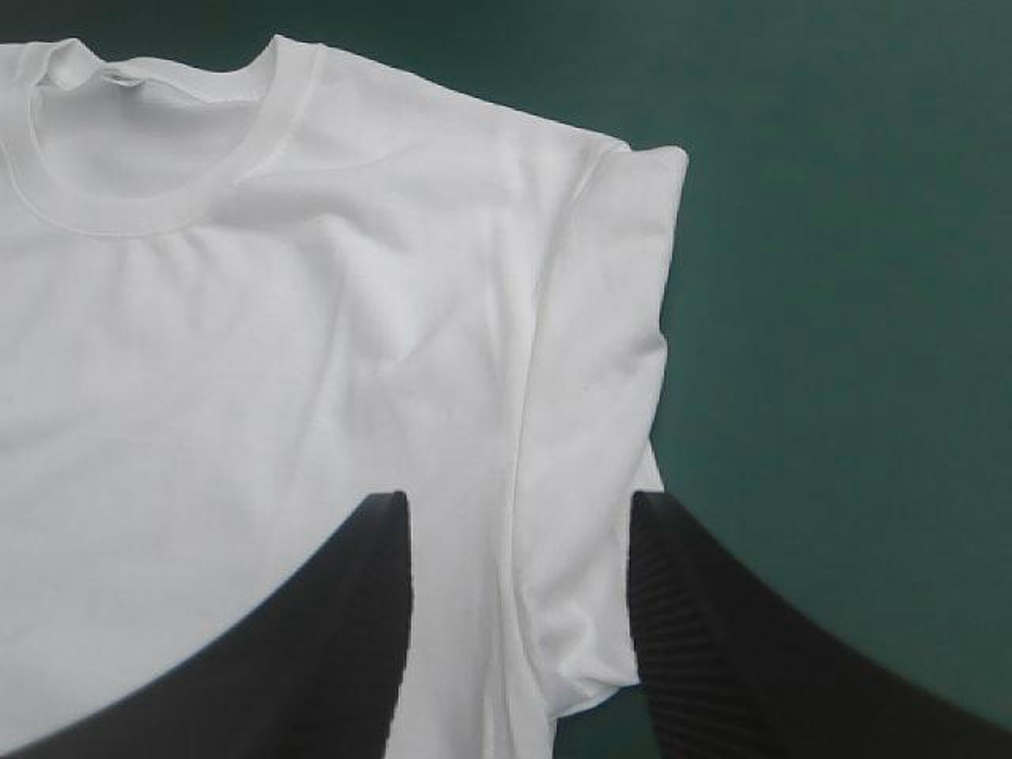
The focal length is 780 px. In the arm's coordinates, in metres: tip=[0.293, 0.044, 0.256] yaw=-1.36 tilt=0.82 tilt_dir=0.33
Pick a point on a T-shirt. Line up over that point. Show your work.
T-shirt: pixel (313, 277)
Going straight down, the gripper lands at: (566, 641)
Gap right in the picture ≈ -0.112 m
Gap up in the picture ≈ 0.156 m
Picture right, in the arm's axes = (cos(yaw), sin(yaw)) = (cos(-1.36), sin(-1.36)) = (0.209, -0.978)
Picture up, in the arm's axes = (-sin(yaw), cos(yaw)) = (0.978, 0.209)
Move = gap right · picture right + gap up · picture up = -0.112 · (0.209, -0.978) + 0.156 · (0.978, 0.209) = (0.129, 0.142) m
Goal = tip + move = (0.293, 0.044) + (0.129, 0.142) = (0.422, 0.186) m
Length of the move = √(0.129² + 0.142²) = 0.192 m
Lined up already (within 0.02 m)? 0.192 ≥ 0.02, so no
